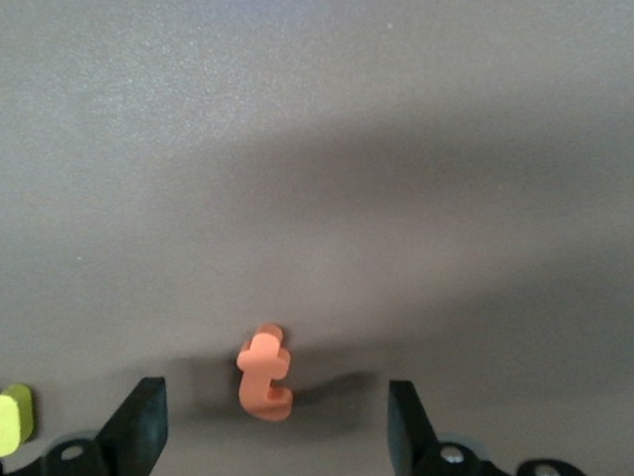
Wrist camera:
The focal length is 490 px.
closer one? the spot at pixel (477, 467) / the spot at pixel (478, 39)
spot at pixel (477, 467)
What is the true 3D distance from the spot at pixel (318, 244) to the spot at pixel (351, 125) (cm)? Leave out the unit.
3.9
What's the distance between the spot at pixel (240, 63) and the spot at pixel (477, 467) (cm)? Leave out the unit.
12.3
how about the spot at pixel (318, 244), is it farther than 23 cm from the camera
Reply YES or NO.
NO
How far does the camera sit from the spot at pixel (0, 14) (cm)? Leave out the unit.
14.3
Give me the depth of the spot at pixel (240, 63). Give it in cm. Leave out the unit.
14.4
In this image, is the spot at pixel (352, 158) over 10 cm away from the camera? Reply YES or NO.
YES
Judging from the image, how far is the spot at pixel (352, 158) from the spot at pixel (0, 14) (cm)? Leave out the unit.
11.5
